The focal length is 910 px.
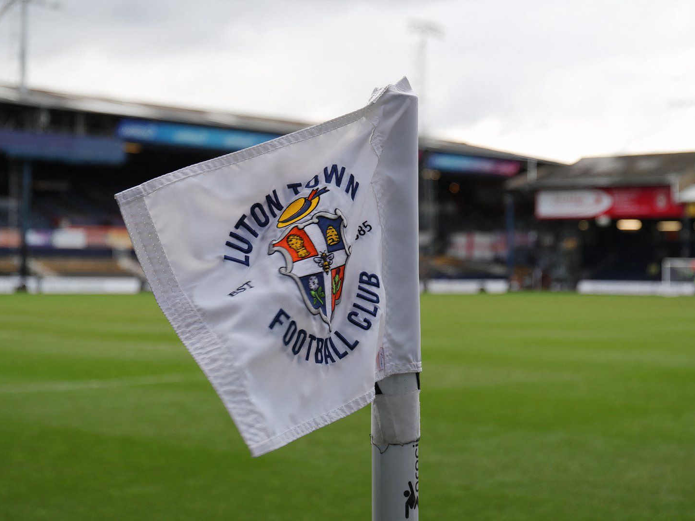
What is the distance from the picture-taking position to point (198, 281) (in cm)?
204

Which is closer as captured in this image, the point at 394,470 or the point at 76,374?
the point at 394,470

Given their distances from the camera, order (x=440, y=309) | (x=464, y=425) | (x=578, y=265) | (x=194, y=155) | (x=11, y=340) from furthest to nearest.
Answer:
(x=578, y=265), (x=194, y=155), (x=440, y=309), (x=11, y=340), (x=464, y=425)

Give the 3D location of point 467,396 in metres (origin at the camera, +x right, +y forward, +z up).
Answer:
(1.31, 9.94, -1.48)

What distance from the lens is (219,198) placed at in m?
2.07

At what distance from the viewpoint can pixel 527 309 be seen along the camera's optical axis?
96.0 feet

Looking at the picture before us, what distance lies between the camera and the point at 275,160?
2133 millimetres

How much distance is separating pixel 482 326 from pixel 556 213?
1427 inches

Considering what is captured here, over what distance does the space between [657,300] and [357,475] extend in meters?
33.1

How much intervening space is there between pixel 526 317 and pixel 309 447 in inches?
727

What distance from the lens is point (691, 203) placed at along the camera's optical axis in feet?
167

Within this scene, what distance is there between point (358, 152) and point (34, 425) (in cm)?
675

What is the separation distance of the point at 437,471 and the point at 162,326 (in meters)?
14.8

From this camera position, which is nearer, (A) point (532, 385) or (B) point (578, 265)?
(A) point (532, 385)

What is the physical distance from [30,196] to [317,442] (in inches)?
1927

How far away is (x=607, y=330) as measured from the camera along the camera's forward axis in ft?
65.7

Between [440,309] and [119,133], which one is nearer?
[440,309]

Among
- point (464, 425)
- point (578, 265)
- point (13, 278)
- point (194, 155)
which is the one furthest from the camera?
point (578, 265)

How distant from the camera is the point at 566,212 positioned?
181 ft

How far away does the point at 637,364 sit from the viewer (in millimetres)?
13215

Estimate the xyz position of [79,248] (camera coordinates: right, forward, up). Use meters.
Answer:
(-14.24, 48.39, 0.65)

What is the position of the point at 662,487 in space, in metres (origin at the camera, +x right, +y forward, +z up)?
(2.01, 5.85, -1.45)

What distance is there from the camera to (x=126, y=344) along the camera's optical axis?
16133mm
